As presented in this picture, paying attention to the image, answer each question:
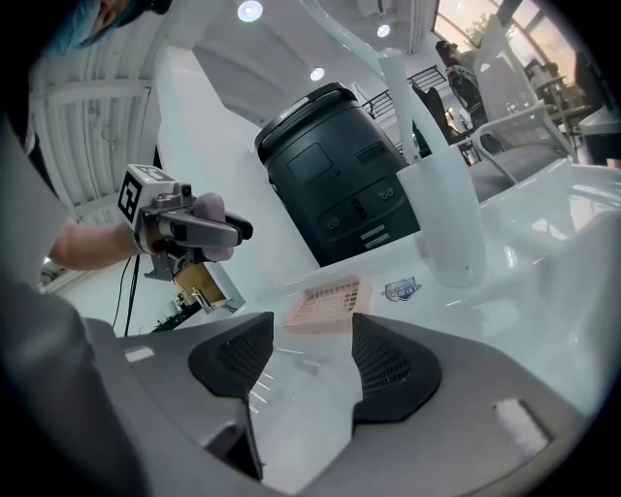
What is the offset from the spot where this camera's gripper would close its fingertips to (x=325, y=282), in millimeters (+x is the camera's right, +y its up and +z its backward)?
(31, -13, -130)

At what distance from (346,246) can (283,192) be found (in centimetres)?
35.0

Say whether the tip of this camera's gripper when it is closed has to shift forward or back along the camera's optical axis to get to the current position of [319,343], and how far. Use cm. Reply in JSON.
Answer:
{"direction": "forward", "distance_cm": 4.8}

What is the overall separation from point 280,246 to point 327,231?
0.686 feet

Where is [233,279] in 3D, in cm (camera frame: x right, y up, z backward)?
(-28.1, -12.9, -48.2)

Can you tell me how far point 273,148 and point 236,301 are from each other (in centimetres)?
65.4

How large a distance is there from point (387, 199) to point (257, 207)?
468mm

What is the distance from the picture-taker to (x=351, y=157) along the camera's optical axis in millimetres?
491

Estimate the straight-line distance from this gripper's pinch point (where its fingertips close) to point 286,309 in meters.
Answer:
0.158

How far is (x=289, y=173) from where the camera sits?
0.570 meters

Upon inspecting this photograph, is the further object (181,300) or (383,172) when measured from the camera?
(181,300)

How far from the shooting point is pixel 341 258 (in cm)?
60.7

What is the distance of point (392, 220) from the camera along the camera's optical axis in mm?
511

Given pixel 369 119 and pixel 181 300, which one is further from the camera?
pixel 181 300

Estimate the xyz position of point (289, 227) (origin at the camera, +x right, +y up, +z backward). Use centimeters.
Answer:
(-8.3, 6.0, -54.9)

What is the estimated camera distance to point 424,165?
76mm

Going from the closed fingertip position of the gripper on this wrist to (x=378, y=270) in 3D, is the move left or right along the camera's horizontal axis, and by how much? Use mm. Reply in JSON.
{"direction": "right", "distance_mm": 101}

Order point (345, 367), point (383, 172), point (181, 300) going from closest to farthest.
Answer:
point (345, 367) < point (383, 172) < point (181, 300)

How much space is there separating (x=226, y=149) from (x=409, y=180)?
0.590 m

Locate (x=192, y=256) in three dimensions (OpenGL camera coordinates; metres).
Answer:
(-0.169, -0.019, -0.175)

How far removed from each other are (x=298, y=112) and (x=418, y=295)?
0.654 m

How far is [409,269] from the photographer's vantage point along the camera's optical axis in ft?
0.520

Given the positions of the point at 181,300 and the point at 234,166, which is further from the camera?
the point at 181,300

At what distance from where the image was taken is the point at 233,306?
1.570 ft

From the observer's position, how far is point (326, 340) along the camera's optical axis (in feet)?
0.503

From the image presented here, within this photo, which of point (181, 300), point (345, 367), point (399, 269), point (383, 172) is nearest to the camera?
point (345, 367)

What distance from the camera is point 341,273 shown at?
0.748 feet
